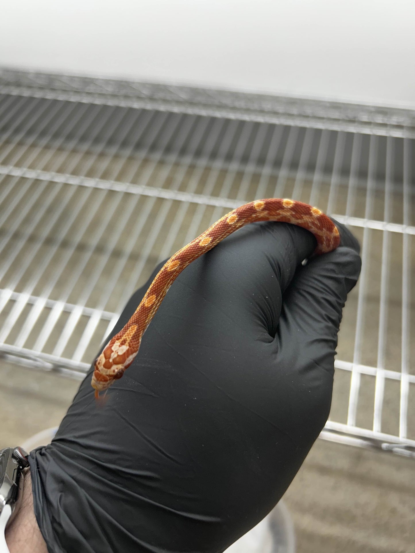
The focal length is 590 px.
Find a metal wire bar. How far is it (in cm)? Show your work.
Pixel: (384, 294)
Endpoints: (377, 431), (388, 136)
Apparent size = sqrt((388 - 377)^2 + (431 - 136)^2) = 295 px
Real size: about 33.0 cm
Depth = focal length * real size / apparent size = 590 * 33.0 / 295 = 66.0 cm
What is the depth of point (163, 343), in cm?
42.9
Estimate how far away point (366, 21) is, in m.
0.675
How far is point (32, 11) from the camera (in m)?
0.774
